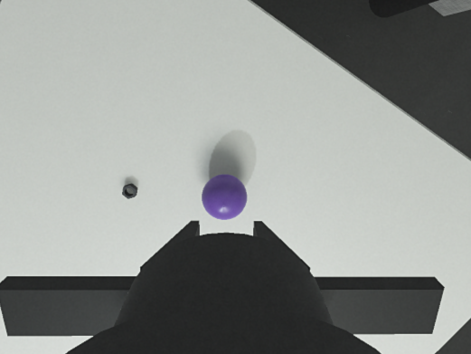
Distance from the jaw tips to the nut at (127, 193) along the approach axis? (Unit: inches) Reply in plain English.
Moving straight along its axis, the tool tip reaches the level of the nut at (127, 193) after 7.0in.
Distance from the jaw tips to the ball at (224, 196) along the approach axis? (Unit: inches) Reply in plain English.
Moving straight along its axis, the tool tip reaches the level of the ball at (224, 196) after 5.4in.
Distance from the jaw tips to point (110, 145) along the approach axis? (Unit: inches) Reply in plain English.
Moving straight along its axis, the tool tip reaches the level of point (110, 145) after 7.2in.
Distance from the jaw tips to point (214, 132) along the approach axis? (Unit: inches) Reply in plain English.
Moving straight along its axis, the tool tip reaches the level of point (214, 132) after 7.1in.
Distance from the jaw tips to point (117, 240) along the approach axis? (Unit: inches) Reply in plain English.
Moving straight along its axis, the tool tip reaches the level of point (117, 240) after 7.1in.
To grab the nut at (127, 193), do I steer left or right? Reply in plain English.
Relative to the end effector, the nut at (127, 193) falls on the left.
